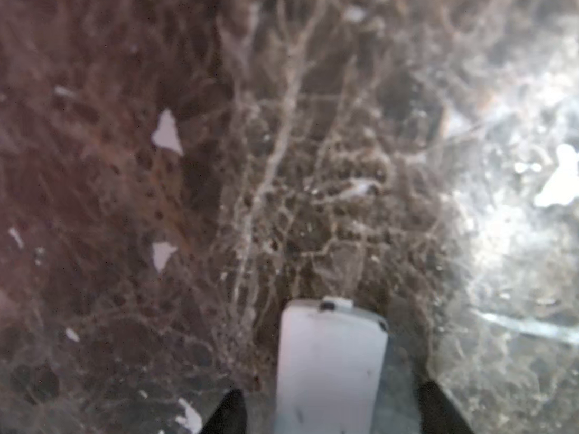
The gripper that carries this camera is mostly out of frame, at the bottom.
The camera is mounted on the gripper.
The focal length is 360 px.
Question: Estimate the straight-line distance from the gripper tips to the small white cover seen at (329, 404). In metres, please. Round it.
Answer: 0.01 metres

